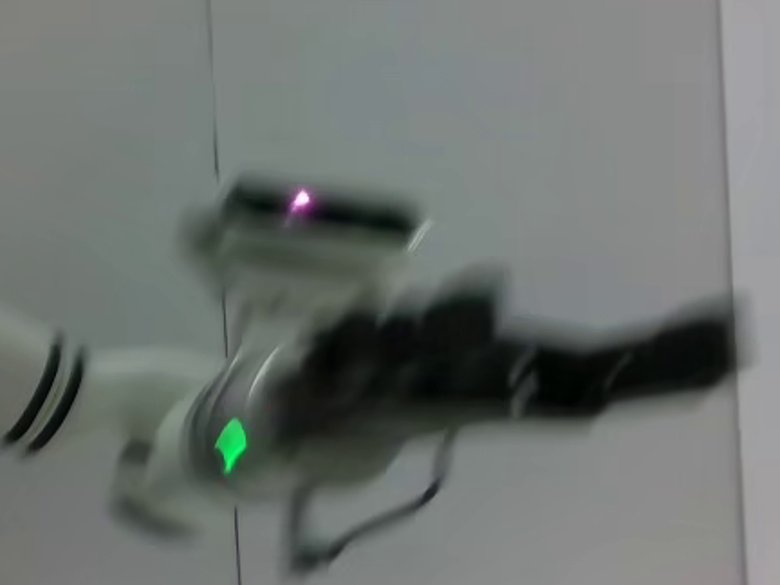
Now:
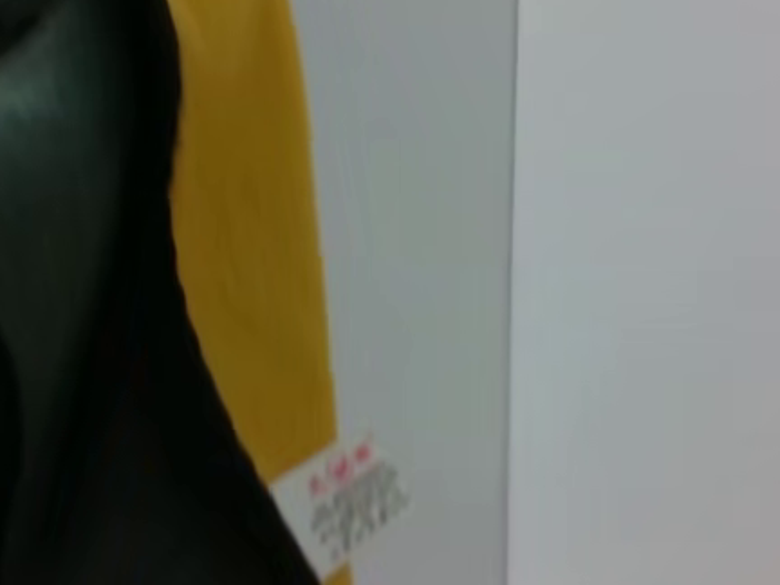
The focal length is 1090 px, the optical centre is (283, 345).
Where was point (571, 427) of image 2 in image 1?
out of view
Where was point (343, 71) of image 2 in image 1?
out of view
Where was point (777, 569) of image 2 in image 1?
out of view
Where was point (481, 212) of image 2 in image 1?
[682, 4]
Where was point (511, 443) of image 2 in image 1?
[731, 240]
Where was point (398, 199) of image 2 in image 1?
[593, 4]
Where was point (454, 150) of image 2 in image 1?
out of view
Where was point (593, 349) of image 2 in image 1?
out of view
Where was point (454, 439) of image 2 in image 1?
[670, 243]
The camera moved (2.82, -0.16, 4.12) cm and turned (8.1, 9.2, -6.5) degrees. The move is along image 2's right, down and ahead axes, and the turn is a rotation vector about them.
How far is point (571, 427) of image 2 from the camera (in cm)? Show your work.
In image 1: out of view, so can't triangulate
Depth: about 81.6 cm
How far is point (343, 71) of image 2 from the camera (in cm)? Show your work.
In image 1: out of view, so can't triangulate
Depth: about 84.9 cm
